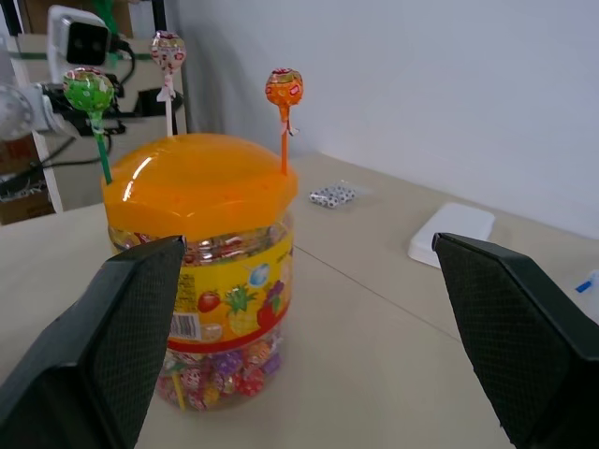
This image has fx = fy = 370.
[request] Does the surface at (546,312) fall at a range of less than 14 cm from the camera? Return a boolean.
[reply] true
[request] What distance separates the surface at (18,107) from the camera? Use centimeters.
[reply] 37.8 cm
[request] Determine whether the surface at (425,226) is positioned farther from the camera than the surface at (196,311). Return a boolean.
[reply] true
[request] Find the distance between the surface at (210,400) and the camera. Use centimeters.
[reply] 30.0 cm
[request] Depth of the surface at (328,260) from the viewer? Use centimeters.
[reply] 50.1 cm
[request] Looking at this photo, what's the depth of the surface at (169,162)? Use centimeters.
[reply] 24.9 cm
